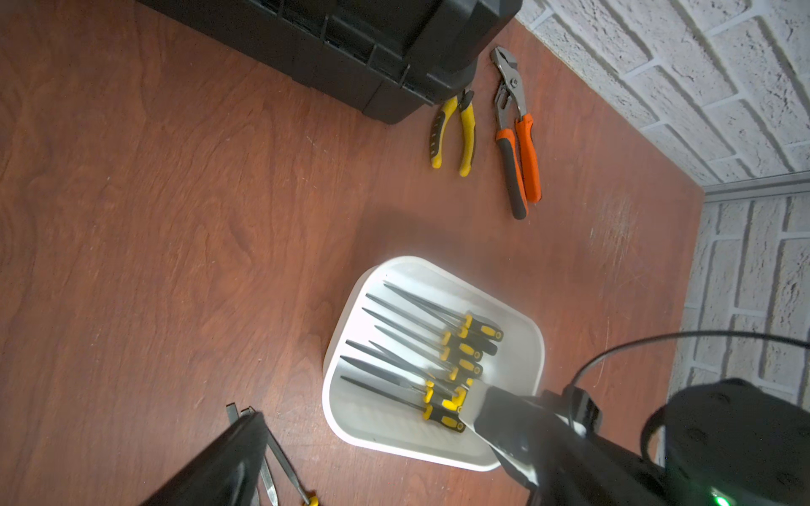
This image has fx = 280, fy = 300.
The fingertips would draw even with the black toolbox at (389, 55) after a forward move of 0.171 m.
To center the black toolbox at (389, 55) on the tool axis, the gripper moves 0.006 m to the left and 0.118 m up.
